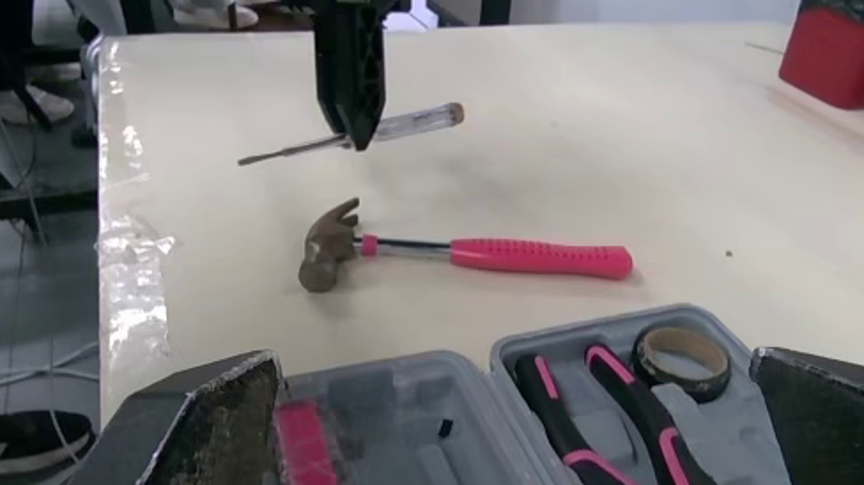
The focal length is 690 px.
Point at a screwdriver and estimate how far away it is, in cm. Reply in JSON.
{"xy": [416, 123], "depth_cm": 46.2}
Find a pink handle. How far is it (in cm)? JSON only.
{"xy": [503, 255], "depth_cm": 37.3}
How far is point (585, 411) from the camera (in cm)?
29.1
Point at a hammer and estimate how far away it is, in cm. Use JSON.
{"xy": [333, 243], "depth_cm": 36.1}
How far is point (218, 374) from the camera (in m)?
0.082
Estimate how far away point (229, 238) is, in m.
0.388
